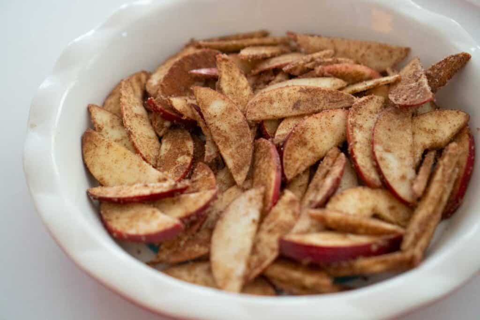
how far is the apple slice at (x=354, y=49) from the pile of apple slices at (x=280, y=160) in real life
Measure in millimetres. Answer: 111
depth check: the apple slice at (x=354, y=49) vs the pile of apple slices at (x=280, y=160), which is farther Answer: apple slice
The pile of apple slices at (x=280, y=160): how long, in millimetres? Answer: 210
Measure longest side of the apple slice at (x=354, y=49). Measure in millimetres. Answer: 76
